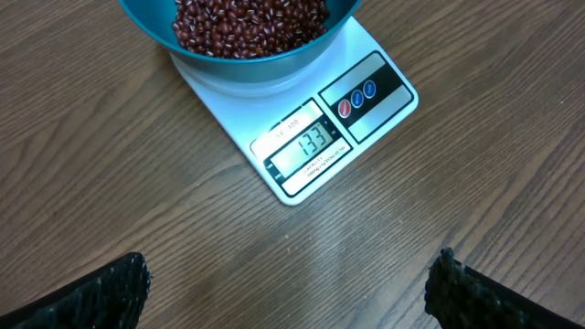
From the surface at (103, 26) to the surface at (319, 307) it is 32.5 centimetres.
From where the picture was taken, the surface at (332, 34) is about 17.4 centimetres away.
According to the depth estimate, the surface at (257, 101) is 24.6 centimetres from the camera.
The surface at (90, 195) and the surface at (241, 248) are 13.7 centimetres apart.
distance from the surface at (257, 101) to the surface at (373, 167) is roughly 11.5 centimetres
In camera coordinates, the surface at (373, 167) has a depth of 26.2 centimetres.
